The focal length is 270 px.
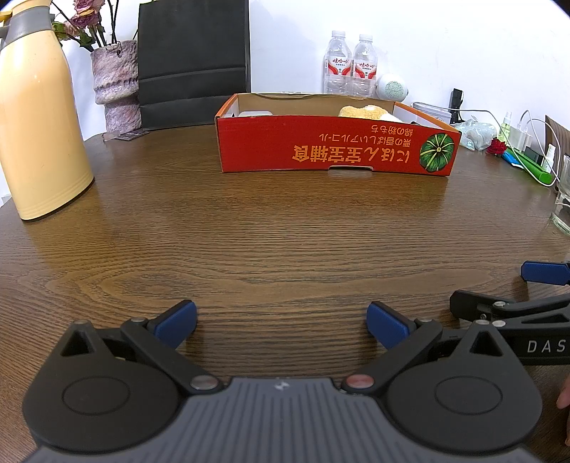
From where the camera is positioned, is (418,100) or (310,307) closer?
(310,307)

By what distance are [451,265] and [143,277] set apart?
0.240m

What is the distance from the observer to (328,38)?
502 mm

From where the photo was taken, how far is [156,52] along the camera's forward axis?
1.364ft

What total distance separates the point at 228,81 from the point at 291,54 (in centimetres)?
18.9

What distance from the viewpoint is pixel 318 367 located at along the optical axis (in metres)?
0.128

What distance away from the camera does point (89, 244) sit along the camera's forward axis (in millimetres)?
202

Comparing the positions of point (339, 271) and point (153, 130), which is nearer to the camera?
point (339, 271)

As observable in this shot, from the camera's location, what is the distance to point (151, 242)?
0.206m

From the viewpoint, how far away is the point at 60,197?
0.250 meters

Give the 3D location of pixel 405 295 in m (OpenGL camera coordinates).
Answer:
(0.083, -0.038, -0.165)

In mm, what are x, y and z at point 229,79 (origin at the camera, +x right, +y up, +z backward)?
(-111, 328, -467)

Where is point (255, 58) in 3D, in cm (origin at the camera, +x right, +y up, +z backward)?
(-6.8, 43.9, -53.4)

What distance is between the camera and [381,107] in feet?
1.515

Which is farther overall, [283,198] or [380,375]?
[283,198]

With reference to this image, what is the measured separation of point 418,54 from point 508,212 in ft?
1.686

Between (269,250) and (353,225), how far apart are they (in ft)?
0.260

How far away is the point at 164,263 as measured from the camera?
0.187 metres

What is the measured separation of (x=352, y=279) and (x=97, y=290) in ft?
0.616

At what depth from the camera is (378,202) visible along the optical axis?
0.258 meters

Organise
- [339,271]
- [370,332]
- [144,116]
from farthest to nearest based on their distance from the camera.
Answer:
[144,116], [339,271], [370,332]

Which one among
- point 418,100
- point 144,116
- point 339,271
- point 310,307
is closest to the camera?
point 310,307

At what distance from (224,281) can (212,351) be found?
2.08 inches
